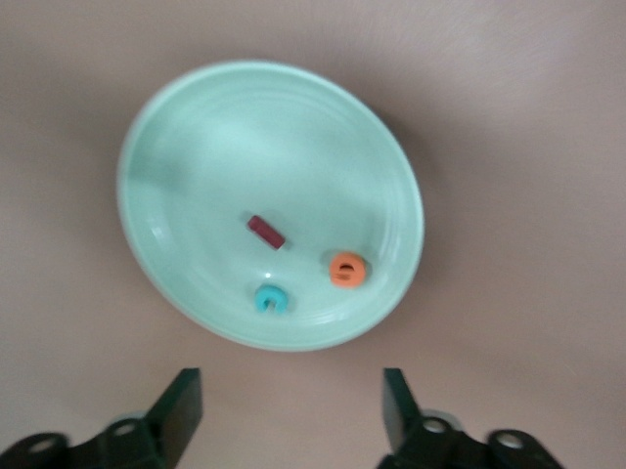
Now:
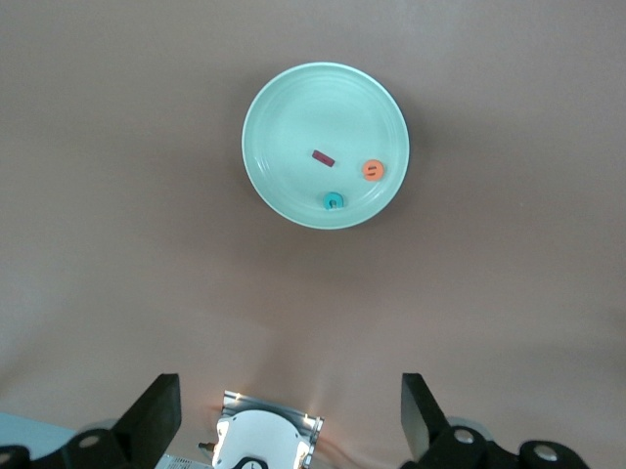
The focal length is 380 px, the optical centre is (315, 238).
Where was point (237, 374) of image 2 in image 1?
out of view
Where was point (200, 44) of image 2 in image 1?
out of view
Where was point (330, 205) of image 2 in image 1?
[264, 305]
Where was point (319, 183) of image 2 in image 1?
[254, 267]
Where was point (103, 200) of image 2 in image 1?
out of view
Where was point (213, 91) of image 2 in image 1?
[89, 71]
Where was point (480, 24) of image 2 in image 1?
[603, 68]
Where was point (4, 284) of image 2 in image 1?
out of view
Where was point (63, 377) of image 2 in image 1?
out of view
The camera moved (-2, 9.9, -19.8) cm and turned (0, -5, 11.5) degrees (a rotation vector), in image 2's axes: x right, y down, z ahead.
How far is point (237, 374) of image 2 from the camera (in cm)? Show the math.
In image 1: out of view, so can't triangulate
Depth ≈ 67.7 cm
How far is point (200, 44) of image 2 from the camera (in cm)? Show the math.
In image 1: out of view, so can't triangulate
Depth ≈ 42.9 cm
